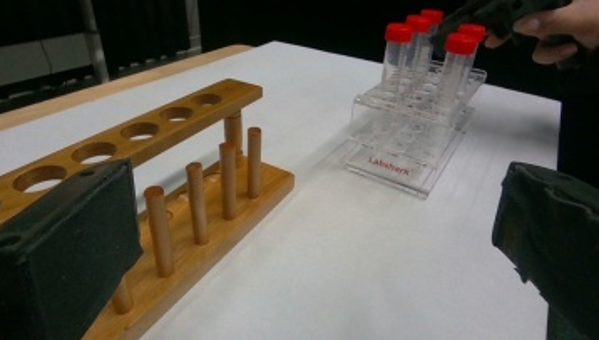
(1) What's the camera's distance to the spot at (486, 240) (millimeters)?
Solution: 275 mm.
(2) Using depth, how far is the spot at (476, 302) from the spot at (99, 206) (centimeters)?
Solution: 22.7 cm.
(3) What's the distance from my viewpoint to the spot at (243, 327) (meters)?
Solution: 0.204 m.
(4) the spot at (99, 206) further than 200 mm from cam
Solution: Nope.
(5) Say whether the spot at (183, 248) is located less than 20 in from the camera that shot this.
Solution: Yep.
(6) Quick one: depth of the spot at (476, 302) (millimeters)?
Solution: 228 mm.
